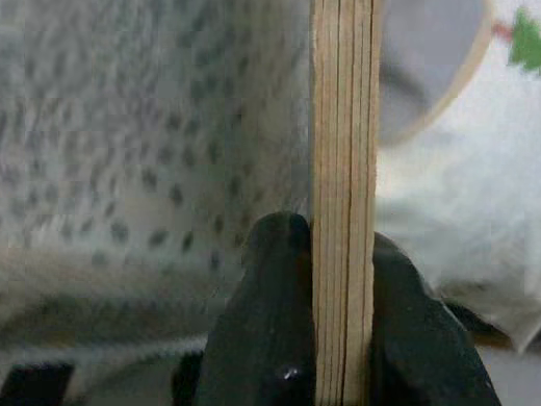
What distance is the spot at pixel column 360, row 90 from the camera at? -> 6.7 centimeters, roughly.
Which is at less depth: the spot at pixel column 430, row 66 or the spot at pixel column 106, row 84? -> I'd say the spot at pixel column 106, row 84.
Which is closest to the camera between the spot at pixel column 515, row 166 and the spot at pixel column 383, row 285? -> The spot at pixel column 383, row 285 is closest.
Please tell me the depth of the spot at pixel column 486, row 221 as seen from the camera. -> Approximately 26.2 centimeters.
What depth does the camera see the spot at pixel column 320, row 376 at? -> Maybe 6.3 centimeters.
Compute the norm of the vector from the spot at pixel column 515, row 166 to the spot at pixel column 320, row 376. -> About 24.5 centimeters, straight-line.
